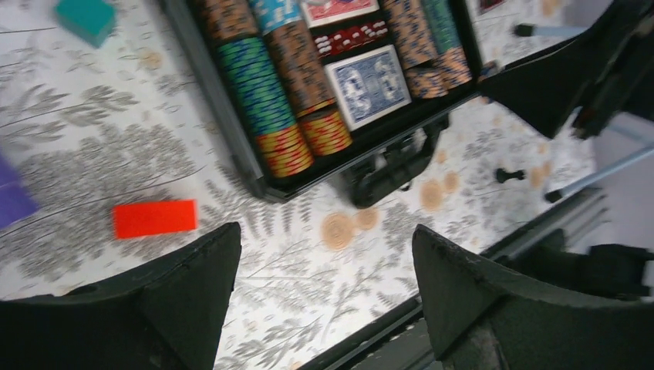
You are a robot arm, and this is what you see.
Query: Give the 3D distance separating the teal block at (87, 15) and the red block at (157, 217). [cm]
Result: 14 centimetres
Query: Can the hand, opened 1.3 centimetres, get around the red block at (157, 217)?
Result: no
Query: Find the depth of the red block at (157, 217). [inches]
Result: Approximately 9 inches.
